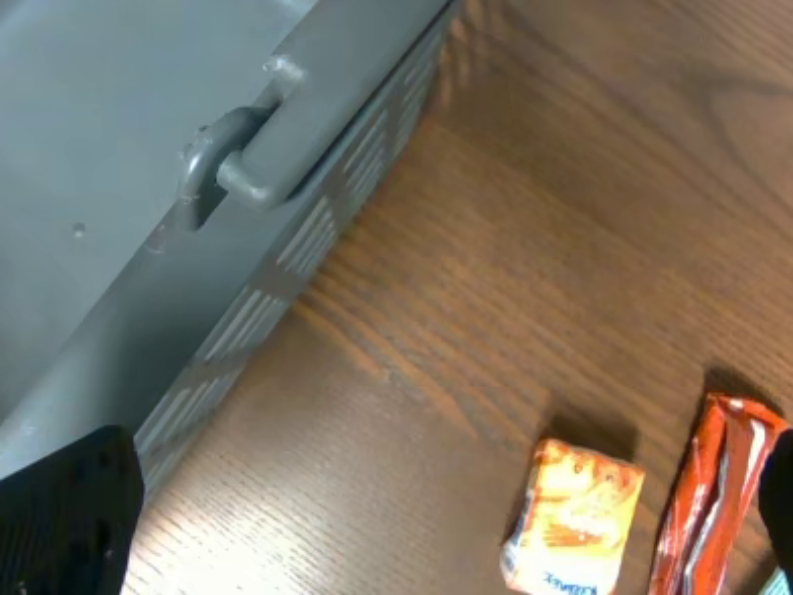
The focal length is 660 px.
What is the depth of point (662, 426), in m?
0.366
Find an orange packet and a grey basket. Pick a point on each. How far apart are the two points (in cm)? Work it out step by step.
Orange packet: at (565, 547), depth: about 32.1 cm
Grey basket: at (114, 51), depth: about 34.1 cm
Gap across the image: about 34.0 cm
Depth gap = 34.1 - 32.1 = 2.0 cm
Distance = sqrt(gap across the image^2 + depth gap^2) = sqrt(34.0^2 + 2.0^2) = 34.1 cm
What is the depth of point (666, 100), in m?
0.405
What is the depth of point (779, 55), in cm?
41.5
